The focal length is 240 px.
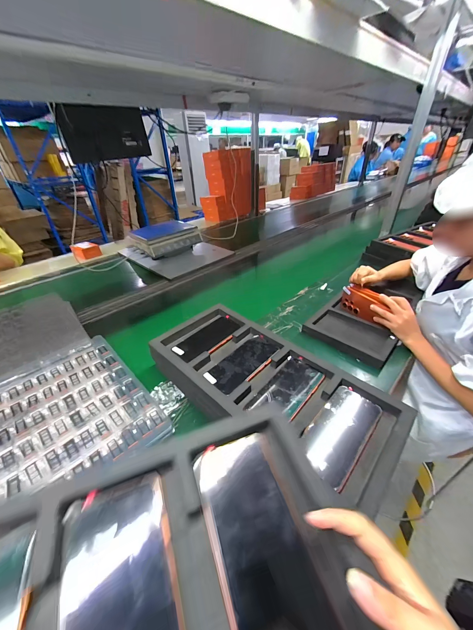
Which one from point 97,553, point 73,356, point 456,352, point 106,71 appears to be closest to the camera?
point 97,553

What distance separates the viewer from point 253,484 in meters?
0.241

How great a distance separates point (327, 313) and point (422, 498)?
0.935 meters

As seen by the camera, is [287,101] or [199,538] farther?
[287,101]

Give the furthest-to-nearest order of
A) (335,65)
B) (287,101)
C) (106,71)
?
(287,101), (335,65), (106,71)

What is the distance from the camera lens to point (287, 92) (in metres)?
1.807

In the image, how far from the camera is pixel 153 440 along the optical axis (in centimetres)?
43.6

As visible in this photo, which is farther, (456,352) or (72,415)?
(456,352)

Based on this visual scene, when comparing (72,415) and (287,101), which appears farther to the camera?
(287,101)

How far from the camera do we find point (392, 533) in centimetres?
90.7

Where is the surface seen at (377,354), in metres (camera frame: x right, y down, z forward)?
(0.354, 0.098, 0.602)

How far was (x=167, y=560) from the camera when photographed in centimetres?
19.9

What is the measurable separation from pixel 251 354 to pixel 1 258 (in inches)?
61.29

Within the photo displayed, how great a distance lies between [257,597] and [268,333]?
425mm

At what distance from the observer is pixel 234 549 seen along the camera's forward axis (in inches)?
8.15

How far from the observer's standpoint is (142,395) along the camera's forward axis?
0.523 meters

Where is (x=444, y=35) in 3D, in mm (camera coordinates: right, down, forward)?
(842, -1133, 971)

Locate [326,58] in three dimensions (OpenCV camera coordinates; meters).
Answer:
(0.577, -1.652, 1.541)

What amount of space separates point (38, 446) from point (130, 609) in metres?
0.386

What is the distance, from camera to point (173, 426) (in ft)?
1.578

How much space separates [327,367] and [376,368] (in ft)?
0.622

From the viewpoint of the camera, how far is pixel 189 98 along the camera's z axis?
1243 millimetres

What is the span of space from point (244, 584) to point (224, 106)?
165.9cm
